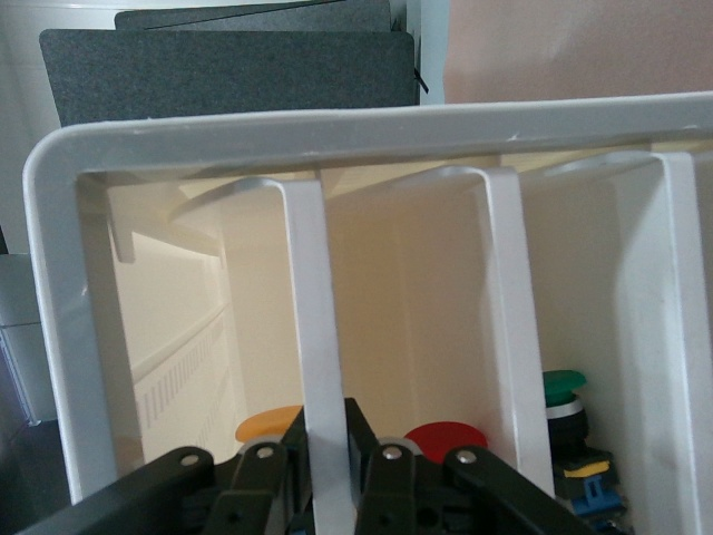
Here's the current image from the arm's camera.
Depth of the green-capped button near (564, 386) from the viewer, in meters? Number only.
0.212

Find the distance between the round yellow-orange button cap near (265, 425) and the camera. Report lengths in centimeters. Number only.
16.4

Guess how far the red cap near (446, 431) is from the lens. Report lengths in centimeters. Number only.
19.8

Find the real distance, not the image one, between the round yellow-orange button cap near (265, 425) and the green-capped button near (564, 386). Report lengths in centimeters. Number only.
14.5

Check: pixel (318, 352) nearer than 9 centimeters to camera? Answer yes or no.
no

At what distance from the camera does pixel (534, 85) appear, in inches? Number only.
14.5

